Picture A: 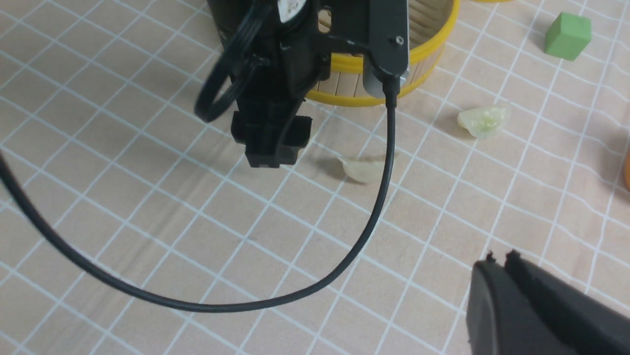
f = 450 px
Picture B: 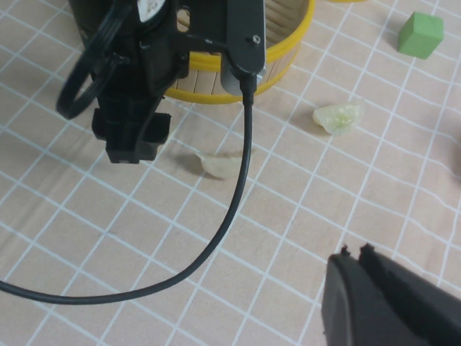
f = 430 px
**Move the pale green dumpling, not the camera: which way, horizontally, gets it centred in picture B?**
Left.

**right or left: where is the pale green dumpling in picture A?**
Right.

